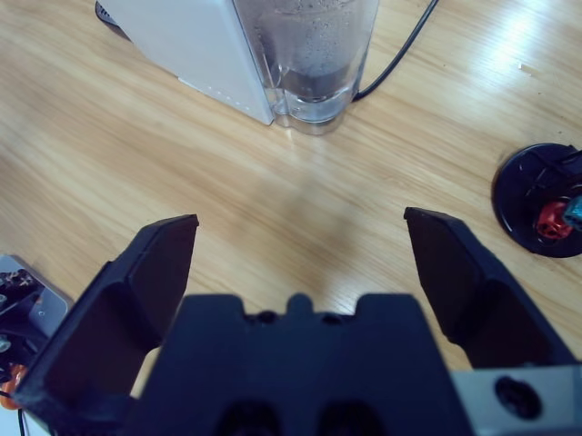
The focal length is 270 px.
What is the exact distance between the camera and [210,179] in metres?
0.292

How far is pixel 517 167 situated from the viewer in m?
0.255

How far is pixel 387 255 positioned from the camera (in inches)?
10.44

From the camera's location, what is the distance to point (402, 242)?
266 millimetres

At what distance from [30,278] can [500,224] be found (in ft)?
1.578

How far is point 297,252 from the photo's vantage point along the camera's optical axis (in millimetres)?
273

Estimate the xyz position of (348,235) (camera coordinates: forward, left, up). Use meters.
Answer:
(0.271, -0.051, -0.005)

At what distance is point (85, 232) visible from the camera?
29.7 centimetres

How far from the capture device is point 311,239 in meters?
0.274

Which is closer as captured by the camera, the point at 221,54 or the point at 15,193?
the point at 221,54

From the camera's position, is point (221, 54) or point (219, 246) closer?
point (221, 54)

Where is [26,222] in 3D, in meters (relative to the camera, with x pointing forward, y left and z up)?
(0.306, 0.315, 0.010)

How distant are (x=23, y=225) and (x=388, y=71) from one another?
1.467 ft

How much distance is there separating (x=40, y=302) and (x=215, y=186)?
0.739ft

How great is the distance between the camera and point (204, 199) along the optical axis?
0.290 m

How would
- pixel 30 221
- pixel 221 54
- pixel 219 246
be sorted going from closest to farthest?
pixel 221 54 < pixel 219 246 < pixel 30 221

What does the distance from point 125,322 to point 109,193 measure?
0.285 m
